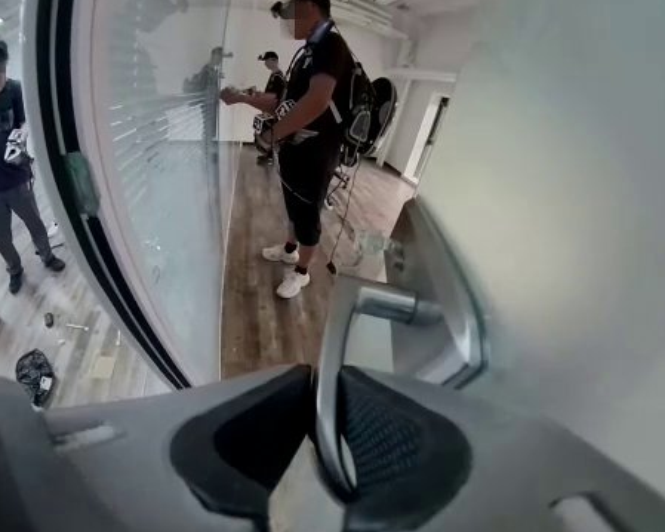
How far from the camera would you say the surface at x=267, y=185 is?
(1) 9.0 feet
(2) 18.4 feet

(1) 9.0 feet

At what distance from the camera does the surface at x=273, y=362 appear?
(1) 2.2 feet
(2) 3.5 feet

(2) 3.5 feet

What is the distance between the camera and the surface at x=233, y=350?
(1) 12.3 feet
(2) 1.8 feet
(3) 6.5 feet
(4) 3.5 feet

(4) 3.5 feet

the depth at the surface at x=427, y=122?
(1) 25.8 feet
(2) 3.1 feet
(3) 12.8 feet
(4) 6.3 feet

(3) 12.8 feet

